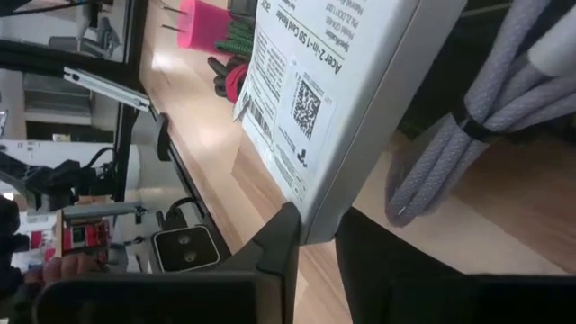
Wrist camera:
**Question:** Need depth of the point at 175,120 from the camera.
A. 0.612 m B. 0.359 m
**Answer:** B.

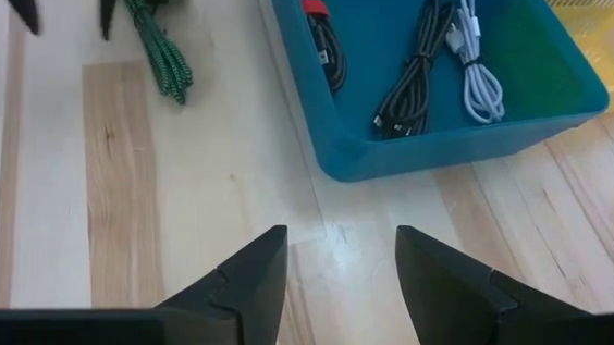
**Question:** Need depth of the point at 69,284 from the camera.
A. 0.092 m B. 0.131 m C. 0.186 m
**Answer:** C.

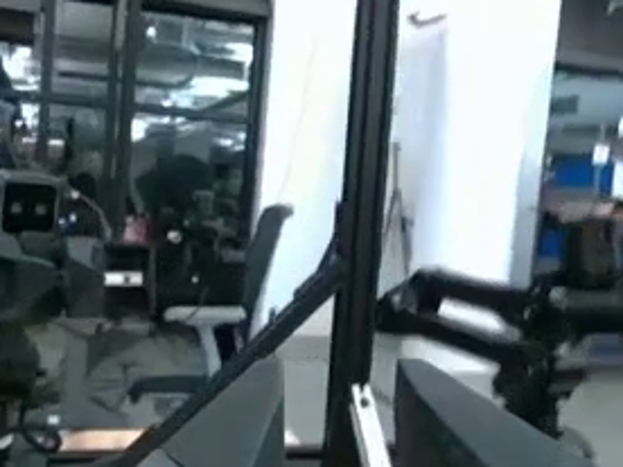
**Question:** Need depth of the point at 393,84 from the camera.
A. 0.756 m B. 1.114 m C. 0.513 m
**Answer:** A.

